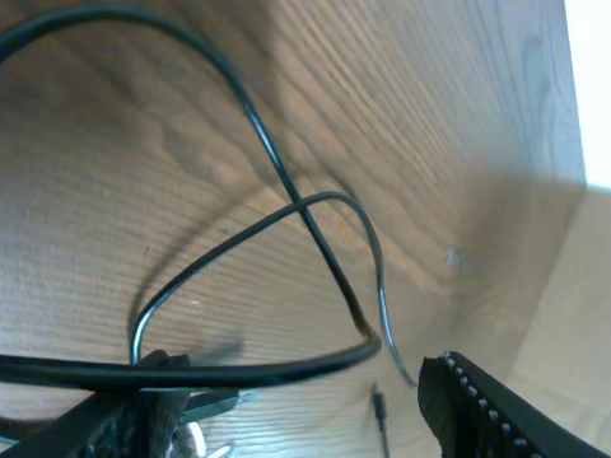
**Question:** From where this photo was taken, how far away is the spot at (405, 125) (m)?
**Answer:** 0.284

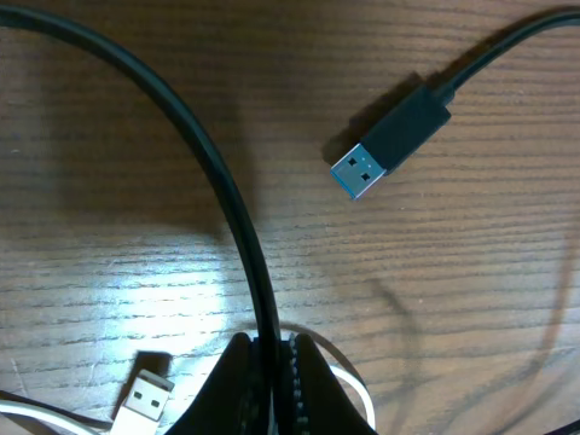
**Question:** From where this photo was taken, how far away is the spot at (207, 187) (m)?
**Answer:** 0.116

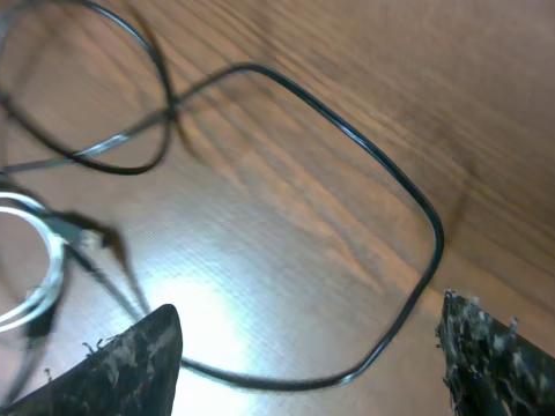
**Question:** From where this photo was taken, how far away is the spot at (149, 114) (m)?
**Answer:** 0.253

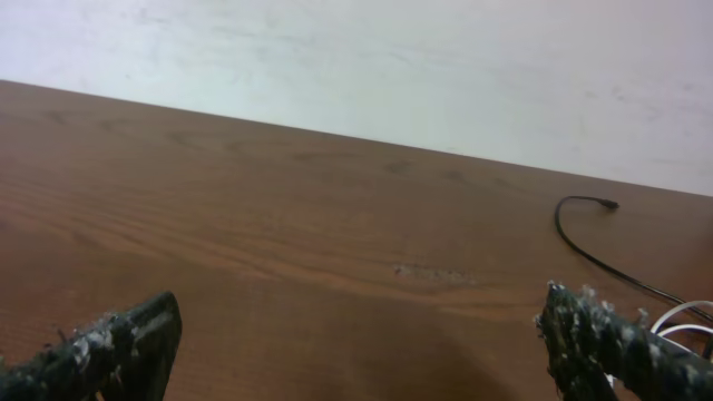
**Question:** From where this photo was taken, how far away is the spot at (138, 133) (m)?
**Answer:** 0.534

